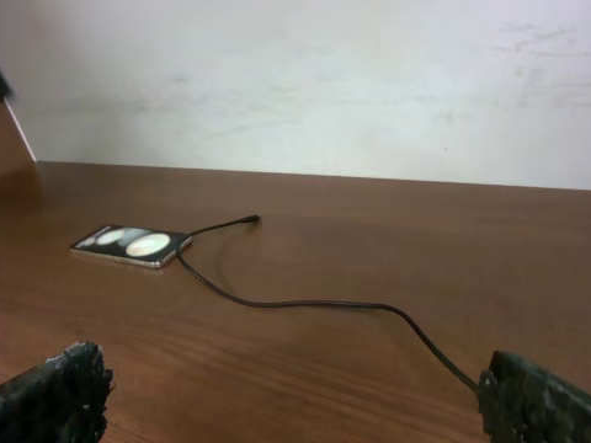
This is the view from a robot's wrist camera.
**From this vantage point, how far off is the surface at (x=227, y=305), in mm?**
405 millimeters

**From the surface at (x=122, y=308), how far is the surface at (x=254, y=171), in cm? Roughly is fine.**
39 centimeters

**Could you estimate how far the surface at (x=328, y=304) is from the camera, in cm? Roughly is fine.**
39 centimeters

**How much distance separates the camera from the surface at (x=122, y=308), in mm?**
422 millimeters

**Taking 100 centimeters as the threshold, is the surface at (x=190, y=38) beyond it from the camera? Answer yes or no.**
No

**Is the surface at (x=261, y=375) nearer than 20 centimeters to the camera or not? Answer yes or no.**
No

